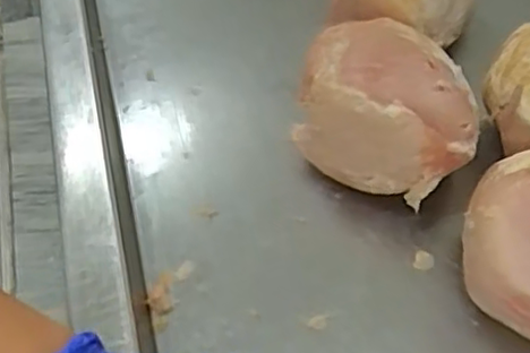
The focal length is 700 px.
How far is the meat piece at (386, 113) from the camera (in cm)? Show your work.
Edges: (386, 17), (386, 194)
Real size ≈ 12.7 cm
Size in the image = 194 - 17 = 177 px
Depth = focal length * real size / size in the image = 700 * 12.7 / 177 = 50.2 cm
